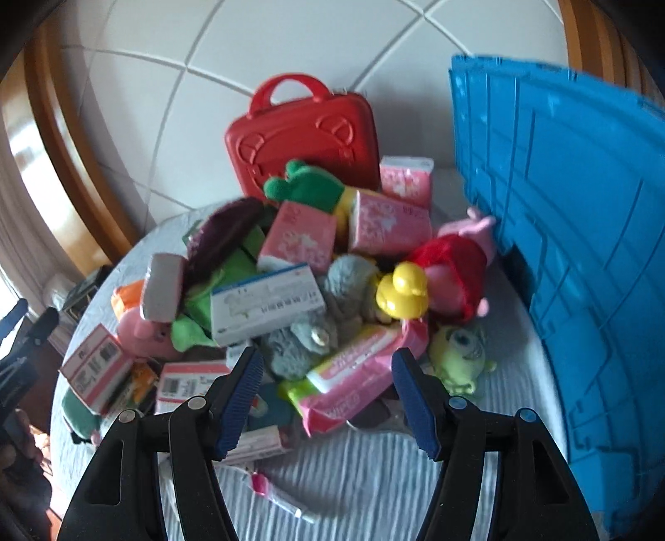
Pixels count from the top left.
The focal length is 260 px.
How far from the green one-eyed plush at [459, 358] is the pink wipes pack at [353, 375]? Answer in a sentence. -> The segment joining the pink wipes pack at [353, 375] and the green one-eyed plush at [459, 358] has a length of 0.107 metres.
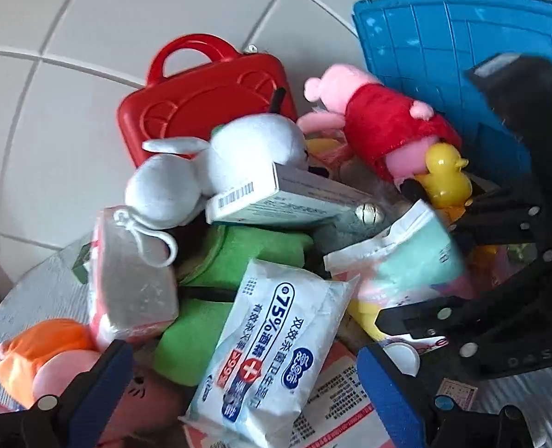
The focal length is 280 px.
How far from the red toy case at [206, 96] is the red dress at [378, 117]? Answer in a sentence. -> The segment joining the red dress at [378, 117] and the red toy case at [206, 96] has a length of 0.256 metres.
